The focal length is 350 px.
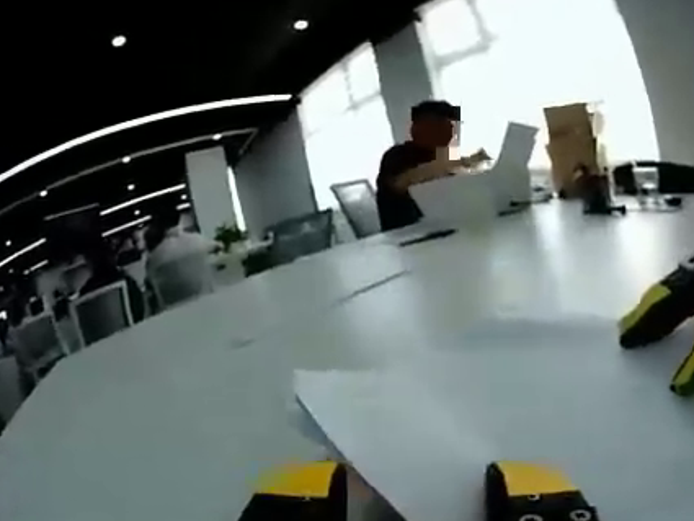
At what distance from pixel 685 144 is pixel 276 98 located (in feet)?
14.23

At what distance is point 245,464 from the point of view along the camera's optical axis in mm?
161

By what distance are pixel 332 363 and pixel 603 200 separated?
0.79 metres

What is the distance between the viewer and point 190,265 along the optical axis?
2.19 meters

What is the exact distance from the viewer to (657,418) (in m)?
0.09

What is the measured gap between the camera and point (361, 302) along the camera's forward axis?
1.375 feet

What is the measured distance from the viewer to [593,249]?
15.37 inches

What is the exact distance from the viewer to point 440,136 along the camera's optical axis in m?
1.32

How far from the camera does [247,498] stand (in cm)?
13.3

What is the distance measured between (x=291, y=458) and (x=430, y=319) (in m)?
0.19

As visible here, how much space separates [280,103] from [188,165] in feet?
5.73

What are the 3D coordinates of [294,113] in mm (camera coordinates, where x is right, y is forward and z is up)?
(-830, 4732, 2163)

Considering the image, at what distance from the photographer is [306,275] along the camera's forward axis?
0.73m

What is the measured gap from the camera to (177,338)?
500 millimetres

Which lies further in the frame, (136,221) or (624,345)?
(136,221)

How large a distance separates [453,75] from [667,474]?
3.09m

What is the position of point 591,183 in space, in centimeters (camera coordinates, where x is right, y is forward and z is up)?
(58.8, 68.0, 21.3)

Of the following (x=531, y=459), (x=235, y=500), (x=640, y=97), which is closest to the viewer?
(x=531, y=459)

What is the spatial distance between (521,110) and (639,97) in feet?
2.99

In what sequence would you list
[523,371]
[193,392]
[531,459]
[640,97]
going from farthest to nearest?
[640,97] > [193,392] > [523,371] > [531,459]

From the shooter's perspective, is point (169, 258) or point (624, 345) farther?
point (169, 258)

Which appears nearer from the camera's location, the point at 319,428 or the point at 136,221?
the point at 319,428

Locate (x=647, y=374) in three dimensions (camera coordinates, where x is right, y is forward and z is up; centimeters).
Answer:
(16.0, 12.5, -5.8)
